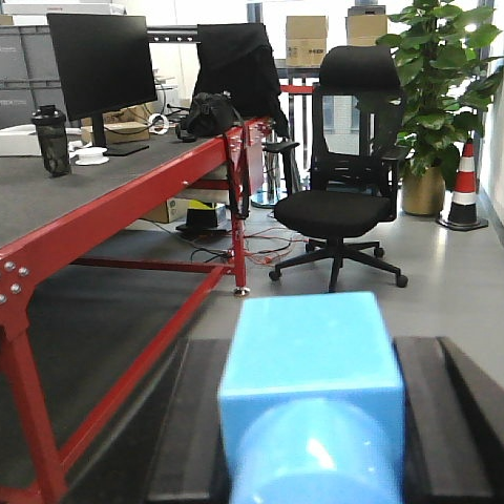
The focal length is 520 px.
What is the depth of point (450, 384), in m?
0.092
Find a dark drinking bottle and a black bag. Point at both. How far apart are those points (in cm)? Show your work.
Dark drinking bottle: at (50, 141), depth ~ 152.9 cm
Black bag: at (211, 114), depth ~ 203.0 cm
Gap in the image plane ~ 41.8 cm
Depth gap = 203.0 - 152.9 = 50.1 cm
Straight-line distance = sqrt(gap in the image plane**2 + depth gap**2) = sqrt(41.8**2 + 50.1**2) = 65.2 cm
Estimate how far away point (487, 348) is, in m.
1.911
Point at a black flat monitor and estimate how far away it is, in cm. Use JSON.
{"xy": [101, 66], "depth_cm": 171.0}
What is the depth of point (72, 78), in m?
1.590
